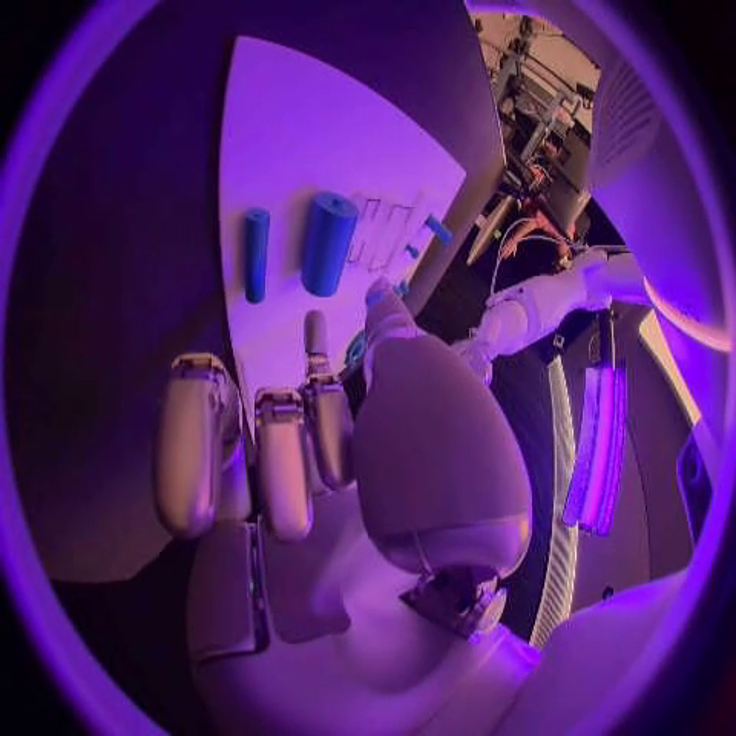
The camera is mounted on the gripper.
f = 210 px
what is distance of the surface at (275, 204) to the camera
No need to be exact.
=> 0.11 m
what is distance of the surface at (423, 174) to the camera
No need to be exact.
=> 0.20 m
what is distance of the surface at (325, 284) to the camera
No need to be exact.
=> 0.15 m
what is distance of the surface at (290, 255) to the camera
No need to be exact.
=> 0.14 m
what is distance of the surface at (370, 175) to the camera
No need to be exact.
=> 0.15 m
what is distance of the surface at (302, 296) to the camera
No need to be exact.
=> 0.19 m
